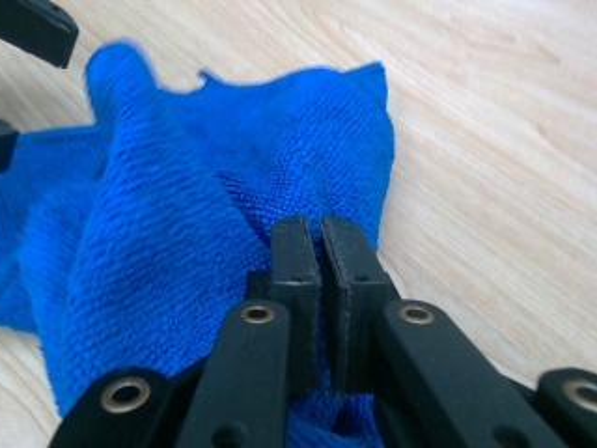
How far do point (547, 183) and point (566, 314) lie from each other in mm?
56

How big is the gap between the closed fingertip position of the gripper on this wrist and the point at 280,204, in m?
0.018

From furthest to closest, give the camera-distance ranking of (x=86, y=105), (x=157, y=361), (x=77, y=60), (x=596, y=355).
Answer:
(x=77, y=60)
(x=86, y=105)
(x=596, y=355)
(x=157, y=361)

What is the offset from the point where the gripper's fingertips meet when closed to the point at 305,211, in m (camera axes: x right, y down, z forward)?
(-0.001, -0.010, 0.005)

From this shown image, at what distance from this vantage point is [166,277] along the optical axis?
0.296ft

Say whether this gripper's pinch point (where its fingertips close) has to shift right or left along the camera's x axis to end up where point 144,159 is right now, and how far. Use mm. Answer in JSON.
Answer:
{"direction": "left", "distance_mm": 39}

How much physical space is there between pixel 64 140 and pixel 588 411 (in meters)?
0.195

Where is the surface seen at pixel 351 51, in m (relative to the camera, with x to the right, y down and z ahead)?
(0.028, -0.092, 0.217)

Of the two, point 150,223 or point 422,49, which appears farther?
point 422,49

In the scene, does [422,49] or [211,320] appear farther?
[422,49]

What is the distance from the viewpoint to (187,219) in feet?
0.312

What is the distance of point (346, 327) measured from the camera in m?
0.077

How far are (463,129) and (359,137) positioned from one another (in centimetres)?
6.5

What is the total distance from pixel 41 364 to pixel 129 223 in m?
0.077

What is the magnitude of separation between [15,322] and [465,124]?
0.638 feet

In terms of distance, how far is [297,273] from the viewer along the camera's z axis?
80mm

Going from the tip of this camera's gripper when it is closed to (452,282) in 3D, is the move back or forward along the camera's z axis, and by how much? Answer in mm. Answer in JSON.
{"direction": "forward", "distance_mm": 31}

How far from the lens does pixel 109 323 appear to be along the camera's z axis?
83 millimetres

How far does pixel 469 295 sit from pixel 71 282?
0.397ft

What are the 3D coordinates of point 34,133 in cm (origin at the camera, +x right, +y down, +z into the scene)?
(-12.0, -4.1, 17.7)

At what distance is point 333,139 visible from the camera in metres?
0.142

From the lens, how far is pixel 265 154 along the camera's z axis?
0.149m

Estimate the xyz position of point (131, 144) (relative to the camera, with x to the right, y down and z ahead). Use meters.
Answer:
(-0.040, -0.019, 0.095)

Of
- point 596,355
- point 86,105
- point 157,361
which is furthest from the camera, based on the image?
point 86,105

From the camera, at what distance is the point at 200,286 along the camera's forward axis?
0.306 ft

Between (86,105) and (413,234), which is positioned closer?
(413,234)

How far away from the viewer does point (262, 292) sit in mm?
87
